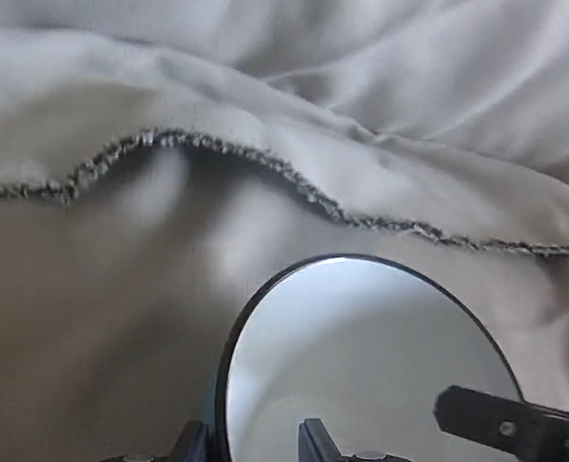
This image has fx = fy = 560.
Is the dark-rimmed bowl at (x=368, y=371) nearer than 37 cm to the camera or not? Don't guess: give 'null' if it isn't shown. Answer: Yes.
